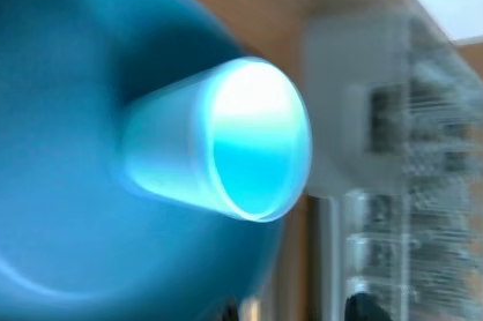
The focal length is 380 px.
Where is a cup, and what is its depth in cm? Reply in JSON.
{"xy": [247, 150], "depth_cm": 21.6}
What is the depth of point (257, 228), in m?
0.255
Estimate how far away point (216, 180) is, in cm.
15.6
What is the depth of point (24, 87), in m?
0.169
